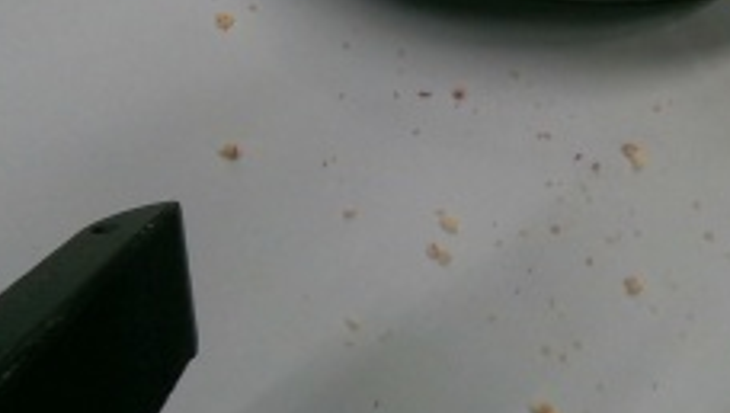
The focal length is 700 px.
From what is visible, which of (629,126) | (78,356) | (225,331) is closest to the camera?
(78,356)

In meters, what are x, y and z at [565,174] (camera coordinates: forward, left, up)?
(0.164, -0.048, 0.008)

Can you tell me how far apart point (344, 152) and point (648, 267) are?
0.075 m

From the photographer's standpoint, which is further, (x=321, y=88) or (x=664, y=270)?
(x=321, y=88)

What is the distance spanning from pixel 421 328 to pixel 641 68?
9.7 centimetres

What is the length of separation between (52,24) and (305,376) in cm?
11.5

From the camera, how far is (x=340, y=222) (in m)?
0.156

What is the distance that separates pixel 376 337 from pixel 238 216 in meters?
0.041

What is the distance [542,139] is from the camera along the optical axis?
0.555ft

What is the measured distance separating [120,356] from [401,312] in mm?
77

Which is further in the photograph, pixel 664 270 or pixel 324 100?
pixel 324 100

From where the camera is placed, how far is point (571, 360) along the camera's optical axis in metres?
0.140

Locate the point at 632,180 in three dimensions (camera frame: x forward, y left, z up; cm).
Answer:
(16.3, -6.5, 0.6)

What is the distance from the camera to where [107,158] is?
0.164 m

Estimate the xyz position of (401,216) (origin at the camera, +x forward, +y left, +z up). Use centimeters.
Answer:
(15.7, -0.9, -0.2)

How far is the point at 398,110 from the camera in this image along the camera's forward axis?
6.80 inches

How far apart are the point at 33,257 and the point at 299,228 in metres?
0.054

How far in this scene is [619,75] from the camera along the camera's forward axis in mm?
181

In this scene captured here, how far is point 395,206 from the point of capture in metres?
0.159

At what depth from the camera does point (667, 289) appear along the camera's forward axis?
14.9cm

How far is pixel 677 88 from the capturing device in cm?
17.9

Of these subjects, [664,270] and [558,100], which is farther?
[558,100]

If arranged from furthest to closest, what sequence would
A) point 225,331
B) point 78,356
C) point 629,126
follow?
point 629,126 > point 225,331 > point 78,356
